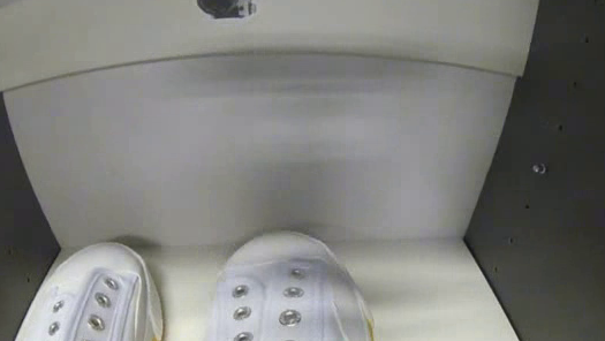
[request] Depth check: which is nearer the camera, the pale crosspiece near (281, 16) or point (219, 241)?
[reply] In the depth comparison of the pale crosspiece near (281, 16) and point (219, 241), the closer one is the pale crosspiece near (281, 16).
[request] Camera-to-point (91, 339) range, in centimetres? Roughly is fine.
[reply] In this image, the depth of point (91, 339) is roughly 14 cm.
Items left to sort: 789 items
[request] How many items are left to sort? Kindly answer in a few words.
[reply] 789 items
[request] Depth to the pale shelf floor near (466, 340), please. I need it in centimetres. Roughly is fine.
[reply] The distance from the camera to the pale shelf floor near (466, 340) is 19 cm.
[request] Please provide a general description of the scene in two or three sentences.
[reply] The photo shows the interior of a compartment with pale panels at the back and dark panels on either side. Two white, rounded, shoe-like items with rows of eyelets rest at the bottom, partly cut off by the edge of the view. A small dark fitting is visible on the pale panel at the top.
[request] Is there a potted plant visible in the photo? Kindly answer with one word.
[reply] No
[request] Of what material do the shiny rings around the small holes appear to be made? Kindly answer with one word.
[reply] Metal
